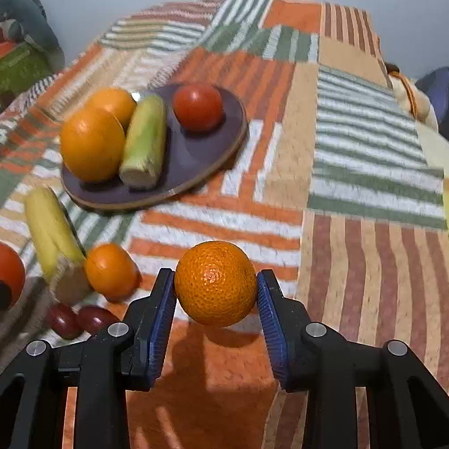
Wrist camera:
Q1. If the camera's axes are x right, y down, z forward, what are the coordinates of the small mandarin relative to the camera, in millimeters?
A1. (1, 27, 101)

